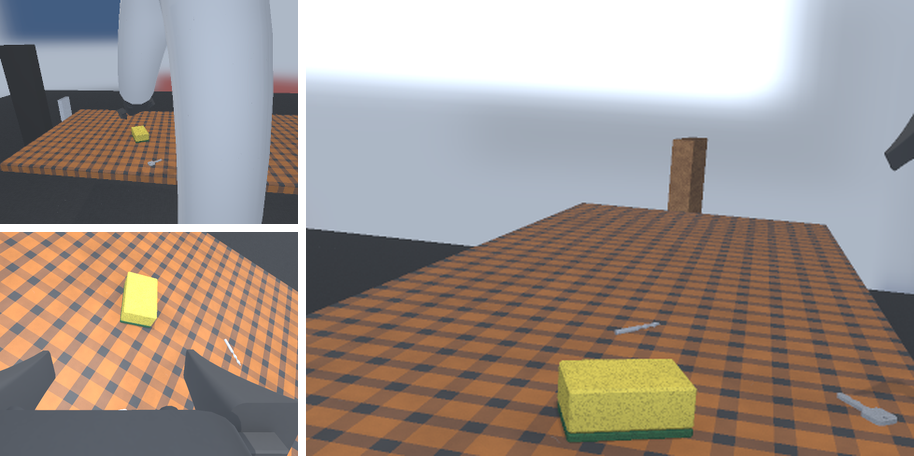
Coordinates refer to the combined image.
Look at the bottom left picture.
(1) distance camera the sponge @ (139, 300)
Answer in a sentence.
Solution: The sponge @ (139, 300) sits 29.2 cm from the camera.
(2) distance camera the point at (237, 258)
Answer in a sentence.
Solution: The point at (237, 258) sits 50.4 cm from the camera.
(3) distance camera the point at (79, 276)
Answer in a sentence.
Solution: The point at (79, 276) sits 31.4 cm from the camera.
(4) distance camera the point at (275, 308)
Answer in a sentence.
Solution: The point at (275, 308) sits 46.8 cm from the camera.
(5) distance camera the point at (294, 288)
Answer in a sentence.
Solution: The point at (294, 288) sits 229.8 cm from the camera.
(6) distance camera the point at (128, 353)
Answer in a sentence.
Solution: The point at (128, 353) sits 28.9 cm from the camera.
